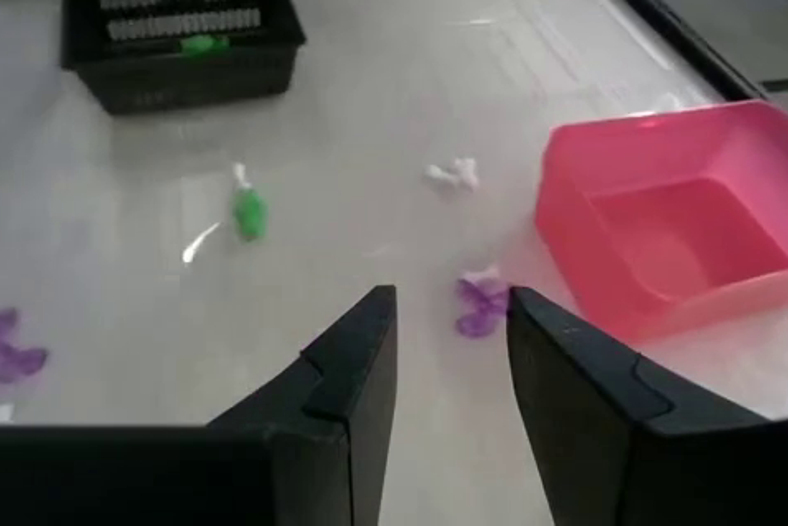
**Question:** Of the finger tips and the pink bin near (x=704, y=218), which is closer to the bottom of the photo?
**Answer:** The finger tips

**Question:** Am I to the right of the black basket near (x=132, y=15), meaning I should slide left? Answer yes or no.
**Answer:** Yes

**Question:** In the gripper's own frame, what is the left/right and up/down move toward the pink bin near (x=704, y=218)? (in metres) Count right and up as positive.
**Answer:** 0.195, -0.073

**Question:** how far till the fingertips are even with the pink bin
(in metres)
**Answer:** 0.263

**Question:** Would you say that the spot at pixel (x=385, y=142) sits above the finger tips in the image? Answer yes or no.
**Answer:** Yes

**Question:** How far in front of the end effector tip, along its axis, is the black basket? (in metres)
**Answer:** 0.358

